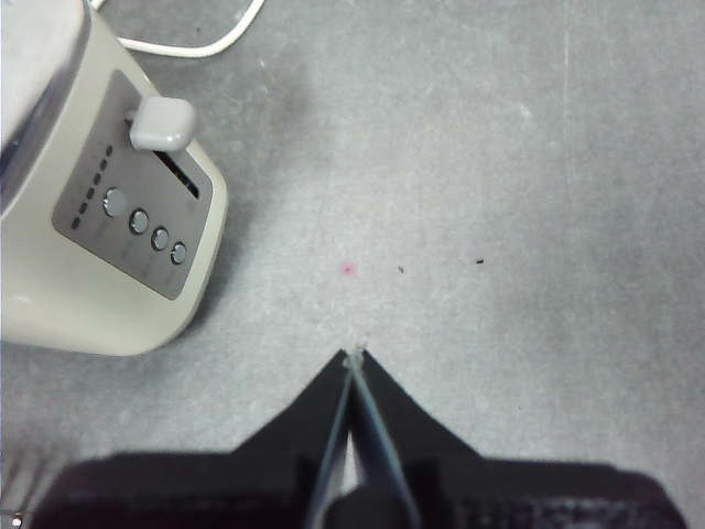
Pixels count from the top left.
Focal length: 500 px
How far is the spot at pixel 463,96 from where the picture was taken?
Roughly 380 mm.
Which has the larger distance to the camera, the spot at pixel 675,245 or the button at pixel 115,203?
I'd go with the spot at pixel 675,245.
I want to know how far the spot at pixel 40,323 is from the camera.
I'd estimate 238 mm.
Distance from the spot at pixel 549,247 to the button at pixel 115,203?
Around 257 mm, point to point.
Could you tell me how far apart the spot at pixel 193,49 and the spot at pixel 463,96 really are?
About 232 mm apart.
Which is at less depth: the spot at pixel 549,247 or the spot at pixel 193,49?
The spot at pixel 549,247 is nearer.
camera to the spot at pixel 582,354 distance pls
About 301 mm from the camera.
